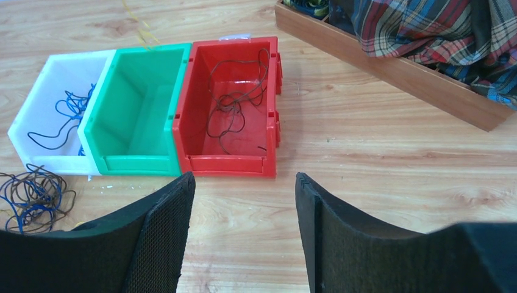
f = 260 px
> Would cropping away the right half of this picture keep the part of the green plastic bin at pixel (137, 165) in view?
Yes.
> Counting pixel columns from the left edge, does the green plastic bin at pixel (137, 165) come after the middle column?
No.
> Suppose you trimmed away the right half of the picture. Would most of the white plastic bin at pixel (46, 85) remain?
Yes.
